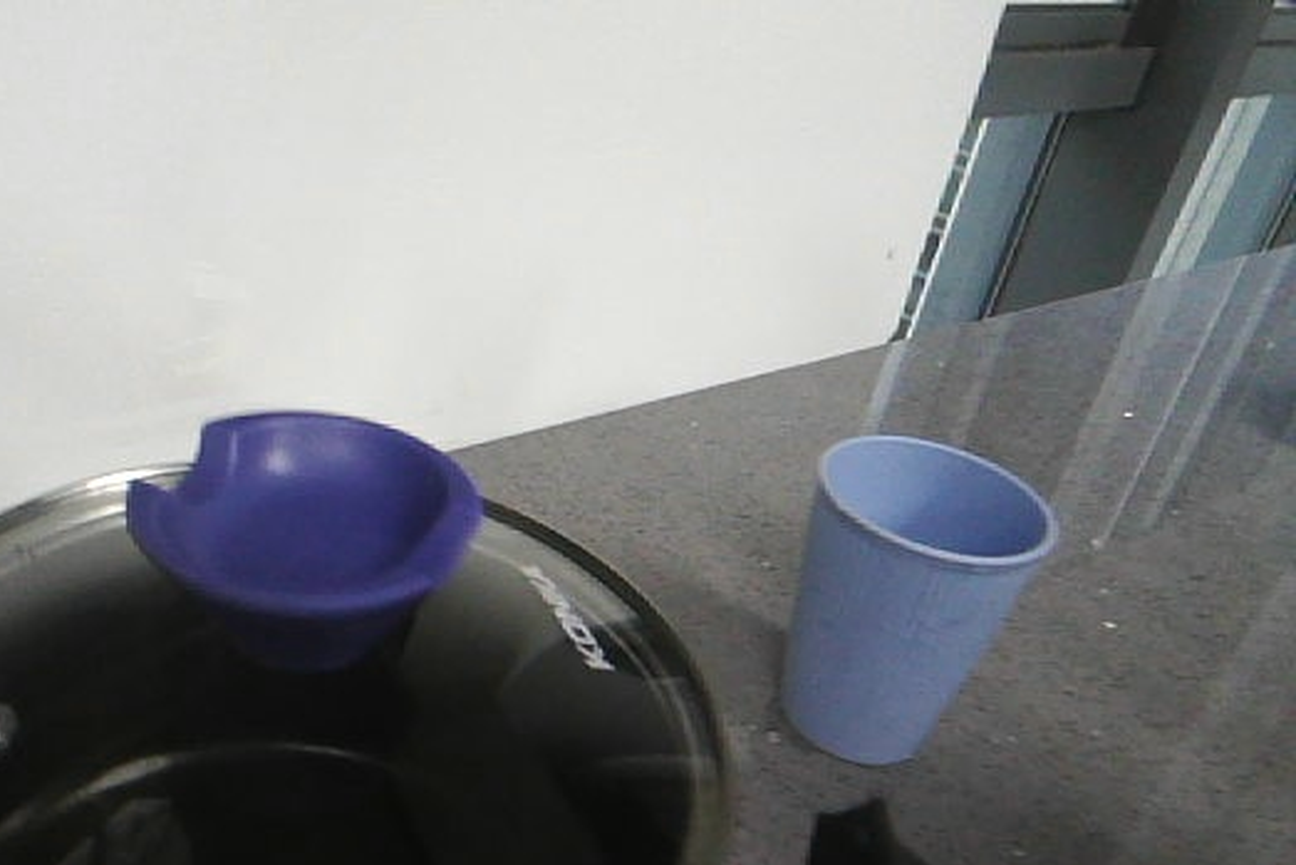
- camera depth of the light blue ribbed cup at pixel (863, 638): 433 mm
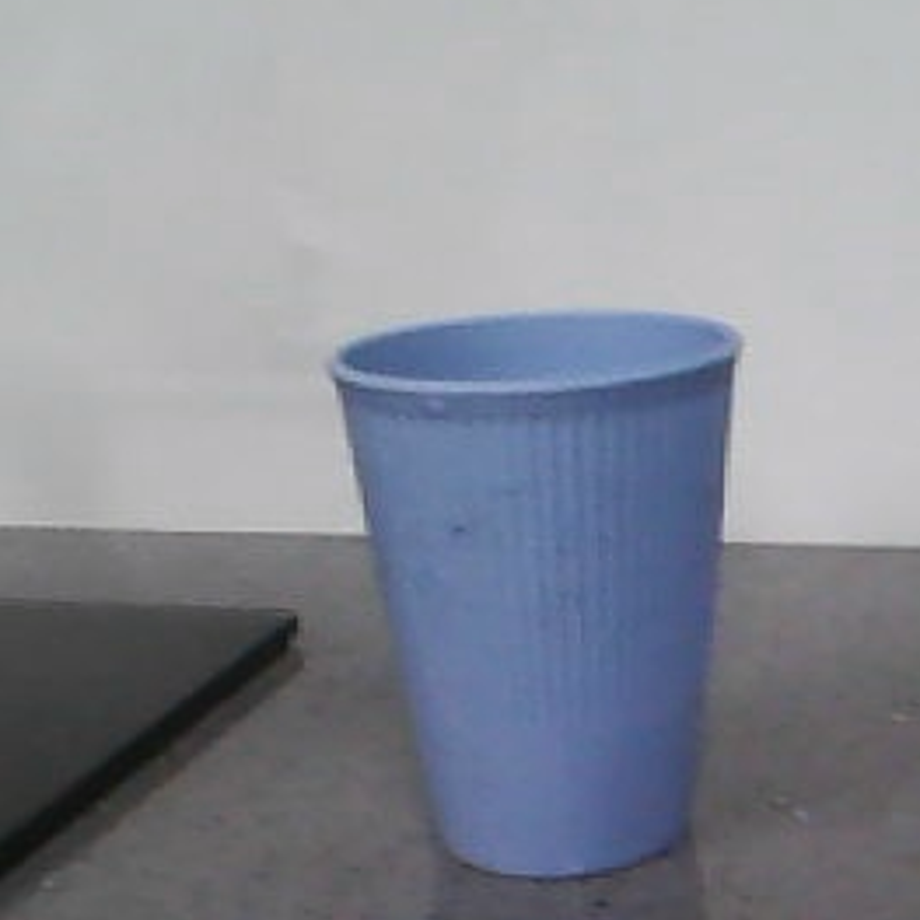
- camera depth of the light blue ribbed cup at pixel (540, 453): 305 mm
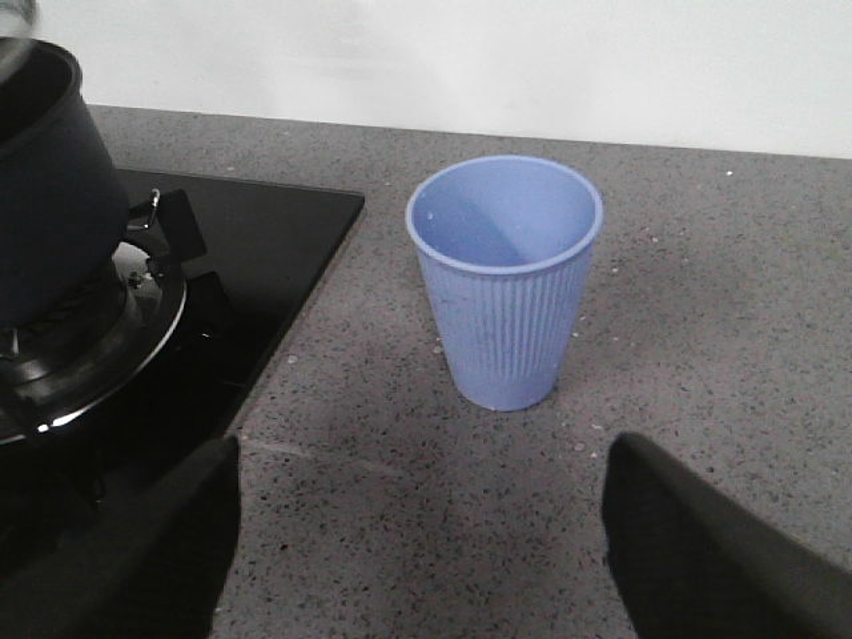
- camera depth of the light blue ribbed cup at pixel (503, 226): 323 mm
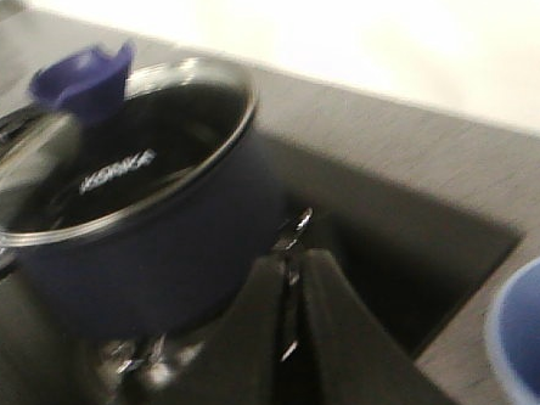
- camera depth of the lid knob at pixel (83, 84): 317 mm
